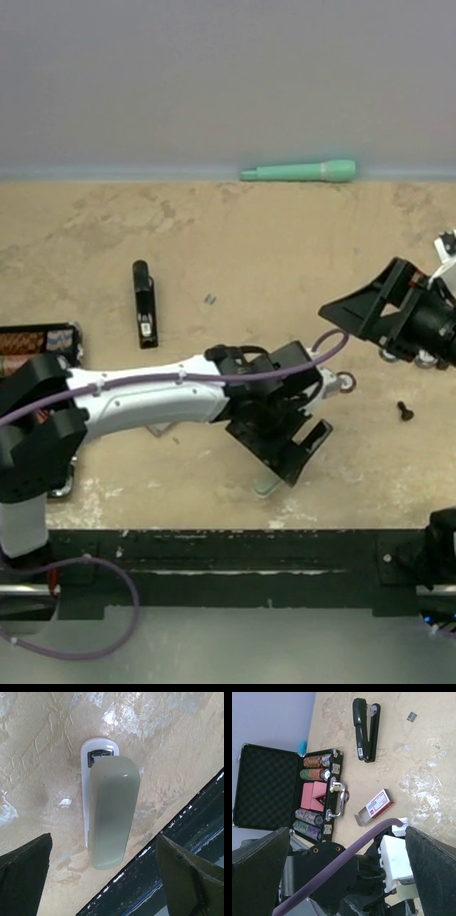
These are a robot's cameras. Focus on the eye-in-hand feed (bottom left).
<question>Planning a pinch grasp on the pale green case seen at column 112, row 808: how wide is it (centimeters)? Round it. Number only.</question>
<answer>3</answer>
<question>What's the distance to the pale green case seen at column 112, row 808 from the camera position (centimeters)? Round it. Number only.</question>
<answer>13</answer>
